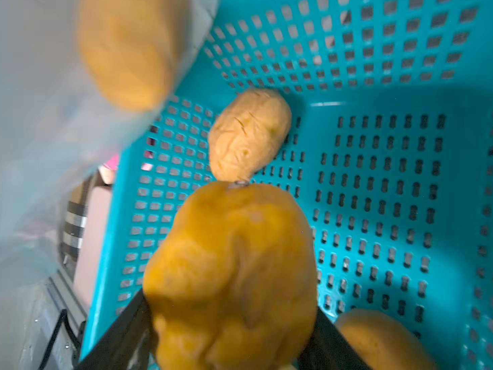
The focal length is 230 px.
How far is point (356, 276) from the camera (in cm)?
16.8
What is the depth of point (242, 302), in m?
0.068
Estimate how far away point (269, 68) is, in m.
0.180
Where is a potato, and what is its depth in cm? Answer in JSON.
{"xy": [251, 128], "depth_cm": 18.1}
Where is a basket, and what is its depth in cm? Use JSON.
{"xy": [410, 60], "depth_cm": 13.7}
